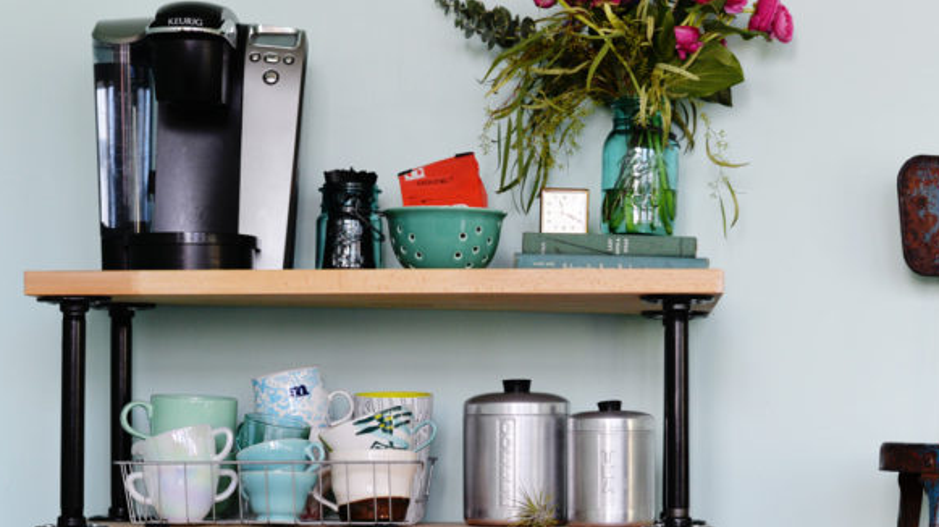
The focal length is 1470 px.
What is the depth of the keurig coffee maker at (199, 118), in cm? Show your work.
Endpoints: (199, 1), (199, 269)
True size: about 36.8 cm
Apparent size = 269 - 1 = 268 px
Depth = focal length * true size / apparent size = 1470 * 36.8 / 268 = 201.9 cm
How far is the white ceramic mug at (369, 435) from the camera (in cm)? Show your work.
Endpoints: (317, 436), (434, 427)
True size: about 15.8 cm
Apparent size = sqrt((434 - 317)^2 + (436 - 427)^2) = 117 px
Depth = focal length * true size / apparent size = 1470 * 15.8 / 117 = 198.5 cm
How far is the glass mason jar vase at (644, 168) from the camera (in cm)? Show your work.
Endpoints: (629, 101), (626, 235)
True size: about 18.8 cm
Apparent size = sqrt((629 - 626)^2 + (235 - 101)^2) = 134 px
Depth = focal length * true size / apparent size = 1470 * 18.8 / 134 = 206.2 cm
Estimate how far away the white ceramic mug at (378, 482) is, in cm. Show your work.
Endpoints: (316, 498), (423, 498)
True size: about 14.3 cm
Apparent size = 423 - 316 = 107 px
Depth = focal length * true size / apparent size = 1470 * 14.3 / 107 = 196.5 cm
